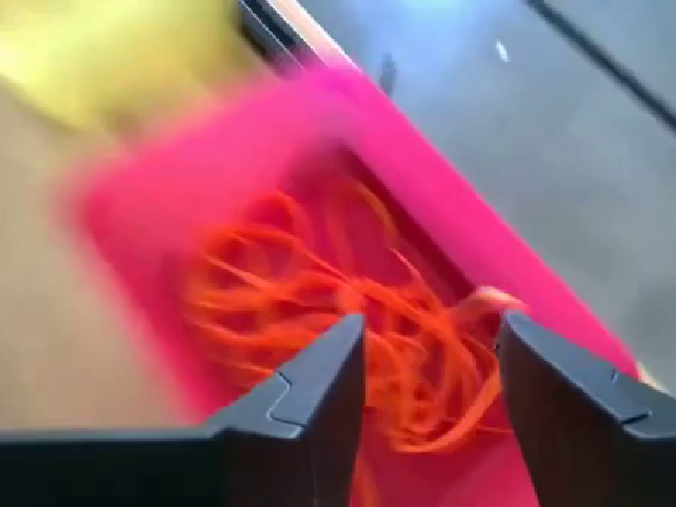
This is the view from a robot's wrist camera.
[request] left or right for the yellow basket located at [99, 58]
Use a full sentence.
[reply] To bring the tool in line with the yellow basket located at [99, 58], nudge it left.
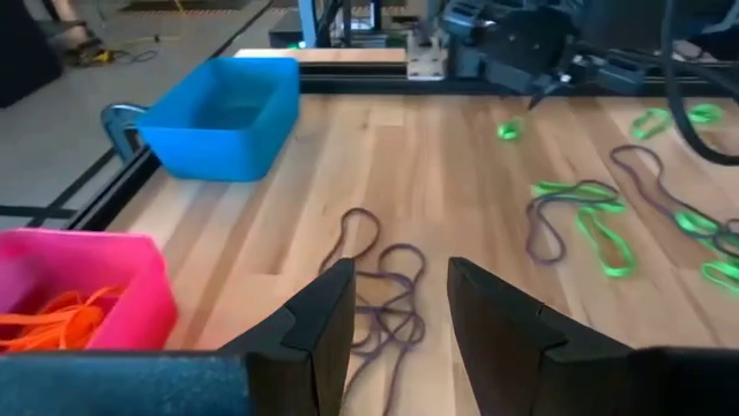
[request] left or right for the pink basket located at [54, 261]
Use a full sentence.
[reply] To bring the tool in line with the pink basket located at [54, 261], nudge it left.
